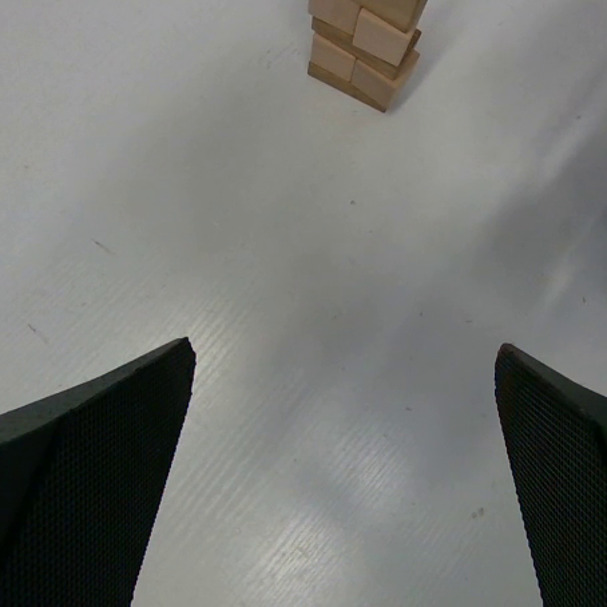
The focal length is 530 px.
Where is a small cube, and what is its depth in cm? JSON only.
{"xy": [326, 55], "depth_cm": 32.7}
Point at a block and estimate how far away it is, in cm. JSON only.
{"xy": [329, 6], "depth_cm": 28.2}
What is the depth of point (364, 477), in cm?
33.8
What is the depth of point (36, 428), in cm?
8.4
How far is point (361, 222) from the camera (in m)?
0.354
